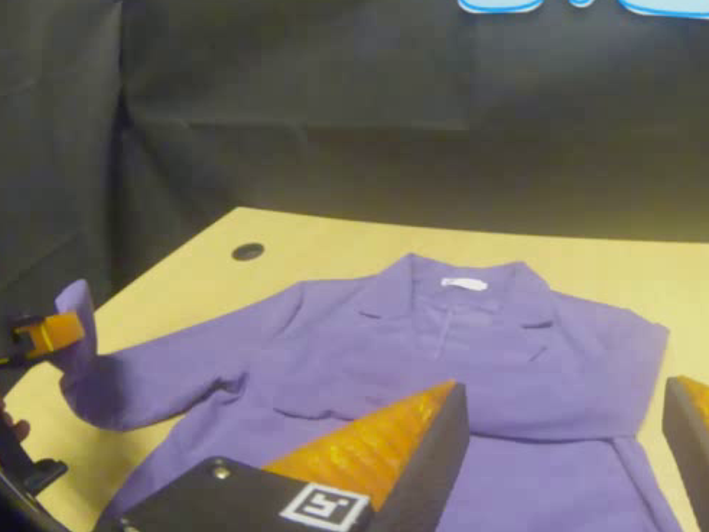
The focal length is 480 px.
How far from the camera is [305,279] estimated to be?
2.049ft

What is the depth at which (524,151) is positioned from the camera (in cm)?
56.0

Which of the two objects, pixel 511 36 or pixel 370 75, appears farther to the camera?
pixel 370 75

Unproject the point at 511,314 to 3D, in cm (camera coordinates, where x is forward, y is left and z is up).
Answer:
(48.0, -16.6, -6.2)

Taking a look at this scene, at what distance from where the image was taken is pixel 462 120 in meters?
0.579

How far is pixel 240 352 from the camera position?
0.508 meters

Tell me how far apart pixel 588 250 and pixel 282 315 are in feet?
1.346

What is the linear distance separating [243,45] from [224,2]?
0.102m

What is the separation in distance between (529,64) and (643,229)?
12.11 inches

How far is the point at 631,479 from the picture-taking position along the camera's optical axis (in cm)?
26.0

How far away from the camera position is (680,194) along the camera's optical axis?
1.610 ft

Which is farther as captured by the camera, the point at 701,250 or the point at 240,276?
the point at 240,276

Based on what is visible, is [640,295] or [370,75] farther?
[370,75]

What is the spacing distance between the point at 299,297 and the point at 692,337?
45.3 centimetres

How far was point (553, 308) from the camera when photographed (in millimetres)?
471

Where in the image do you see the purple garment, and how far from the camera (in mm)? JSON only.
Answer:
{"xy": [504, 408], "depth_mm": 356}

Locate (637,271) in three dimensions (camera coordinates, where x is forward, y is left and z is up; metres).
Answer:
(0.499, -0.346, -0.016)

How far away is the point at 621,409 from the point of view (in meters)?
0.314
